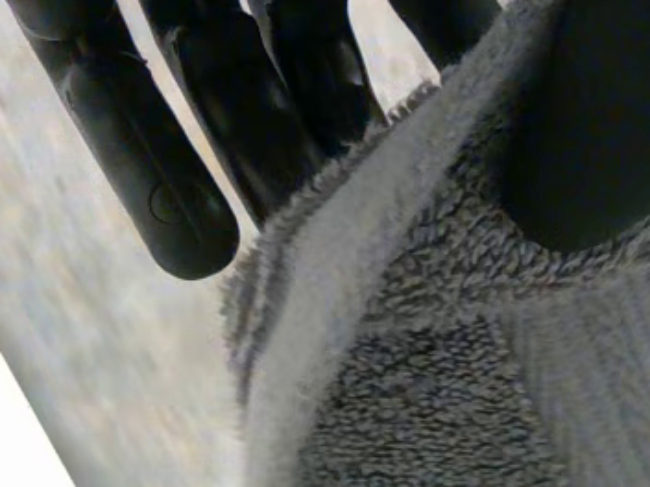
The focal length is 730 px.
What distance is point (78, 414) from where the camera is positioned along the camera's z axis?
740mm

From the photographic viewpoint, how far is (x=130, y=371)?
2.380 ft

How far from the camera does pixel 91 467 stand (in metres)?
0.743

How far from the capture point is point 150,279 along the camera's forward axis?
70.3 cm

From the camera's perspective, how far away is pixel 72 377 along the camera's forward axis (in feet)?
2.411
